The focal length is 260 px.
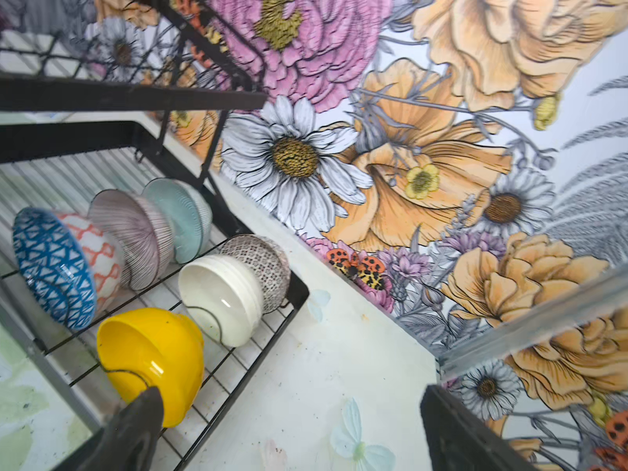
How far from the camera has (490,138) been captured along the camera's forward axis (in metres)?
0.46

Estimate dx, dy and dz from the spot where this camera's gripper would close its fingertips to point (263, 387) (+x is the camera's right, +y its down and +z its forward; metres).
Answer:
(-0.061, 0.139, 0.253)

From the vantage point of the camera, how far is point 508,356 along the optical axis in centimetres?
56.6

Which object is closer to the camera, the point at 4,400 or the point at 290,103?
the point at 4,400

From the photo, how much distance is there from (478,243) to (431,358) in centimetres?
26.2

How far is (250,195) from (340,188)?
22.0 cm

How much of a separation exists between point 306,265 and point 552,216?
43.9cm

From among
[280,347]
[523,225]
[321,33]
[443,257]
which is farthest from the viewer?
[443,257]

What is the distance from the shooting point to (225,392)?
311 millimetres

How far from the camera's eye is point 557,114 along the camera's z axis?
0.43 metres

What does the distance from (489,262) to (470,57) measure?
13.37 inches

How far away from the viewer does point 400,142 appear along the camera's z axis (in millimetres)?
500

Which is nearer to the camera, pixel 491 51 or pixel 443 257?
pixel 491 51

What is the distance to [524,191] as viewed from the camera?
480 mm

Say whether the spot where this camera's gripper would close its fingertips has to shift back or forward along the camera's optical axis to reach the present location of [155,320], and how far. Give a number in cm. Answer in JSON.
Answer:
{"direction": "forward", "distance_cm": 13.1}

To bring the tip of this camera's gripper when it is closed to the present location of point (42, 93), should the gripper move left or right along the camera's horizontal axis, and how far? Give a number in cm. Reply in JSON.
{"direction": "left", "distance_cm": 13.4}

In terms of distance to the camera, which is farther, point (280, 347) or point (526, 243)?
point (526, 243)

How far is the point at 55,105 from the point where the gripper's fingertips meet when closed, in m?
0.19

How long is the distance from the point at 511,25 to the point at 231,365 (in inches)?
22.92

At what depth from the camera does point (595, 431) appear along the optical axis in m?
0.39

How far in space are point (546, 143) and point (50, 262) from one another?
0.68 metres

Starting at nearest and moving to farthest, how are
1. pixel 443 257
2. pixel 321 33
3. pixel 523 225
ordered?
pixel 321 33, pixel 523 225, pixel 443 257

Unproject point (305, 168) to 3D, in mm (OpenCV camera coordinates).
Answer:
(-22, -130, 568)

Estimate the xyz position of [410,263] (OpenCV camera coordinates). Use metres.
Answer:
(0.207, 0.059, 0.591)

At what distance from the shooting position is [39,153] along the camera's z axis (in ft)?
1.10

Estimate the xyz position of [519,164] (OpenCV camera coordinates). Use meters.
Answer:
(0.333, -0.107, 0.467)

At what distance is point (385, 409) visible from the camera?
1.447 ft
